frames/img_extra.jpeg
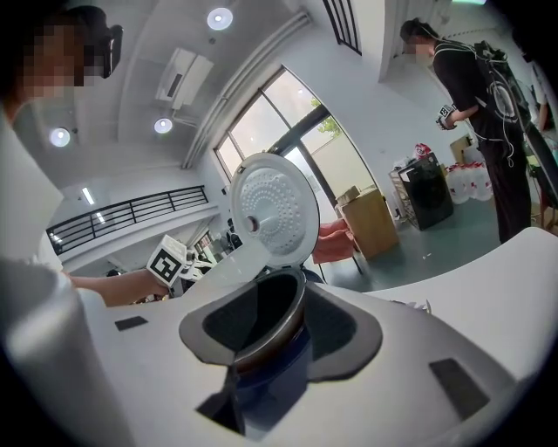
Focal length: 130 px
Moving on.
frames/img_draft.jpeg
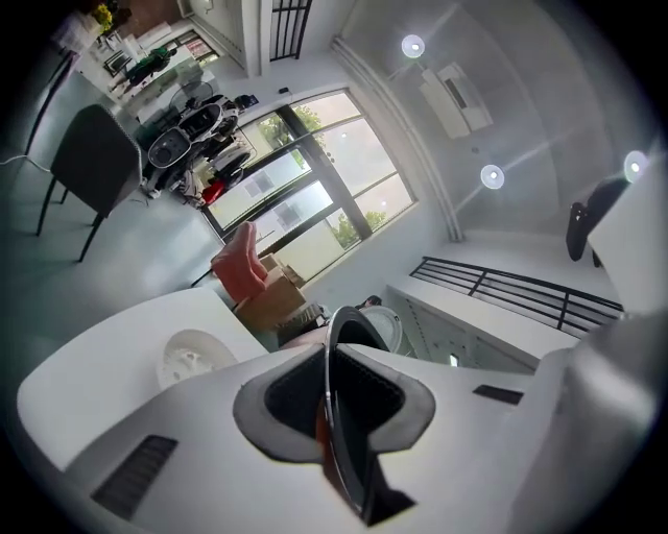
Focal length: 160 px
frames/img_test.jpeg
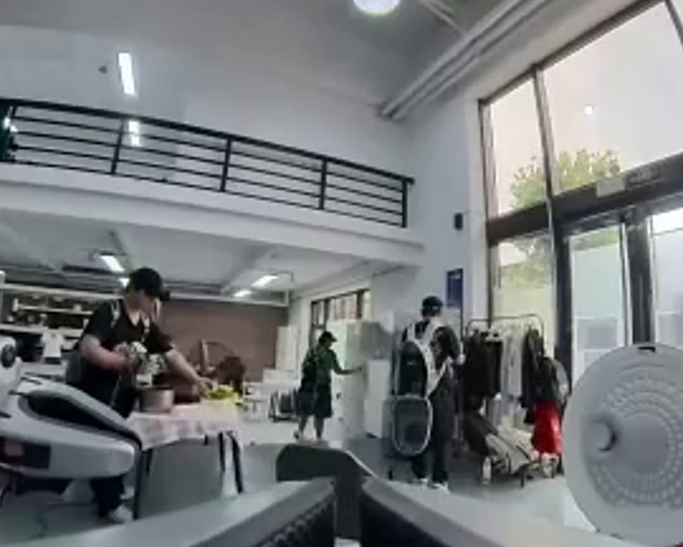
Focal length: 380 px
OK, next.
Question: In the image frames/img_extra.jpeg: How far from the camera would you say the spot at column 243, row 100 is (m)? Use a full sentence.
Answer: The spot at column 243, row 100 is at a depth of 2.98 m.

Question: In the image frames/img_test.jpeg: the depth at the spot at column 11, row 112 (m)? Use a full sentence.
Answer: The photo places the spot at column 11, row 112 at a depth of 3.39 m.

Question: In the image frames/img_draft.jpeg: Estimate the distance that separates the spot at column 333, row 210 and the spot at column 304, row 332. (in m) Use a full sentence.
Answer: The spot at column 333, row 210 and the spot at column 304, row 332 sit about 2.43 m from each other.

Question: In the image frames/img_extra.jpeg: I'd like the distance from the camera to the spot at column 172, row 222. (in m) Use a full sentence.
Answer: The spot at column 172, row 222 sits 3.22 m from the camera.

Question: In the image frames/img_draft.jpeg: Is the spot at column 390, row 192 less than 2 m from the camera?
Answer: no

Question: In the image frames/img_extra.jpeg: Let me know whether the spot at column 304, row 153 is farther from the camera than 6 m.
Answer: no

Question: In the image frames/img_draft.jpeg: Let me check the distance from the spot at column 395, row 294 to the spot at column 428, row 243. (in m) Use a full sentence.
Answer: In the real scene, the spot at column 395, row 294 and the spot at column 428, row 243 are separated by 1.65 m, point to point.

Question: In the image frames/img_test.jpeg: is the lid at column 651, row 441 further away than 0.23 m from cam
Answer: yes

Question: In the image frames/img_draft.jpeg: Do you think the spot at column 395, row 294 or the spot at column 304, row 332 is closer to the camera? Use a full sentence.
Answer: For the spot at column 395, row 294 versus the spot at column 304, row 332, closer to the camera is the spot at column 304, row 332.

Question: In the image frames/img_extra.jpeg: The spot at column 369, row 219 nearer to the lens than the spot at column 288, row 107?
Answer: yes

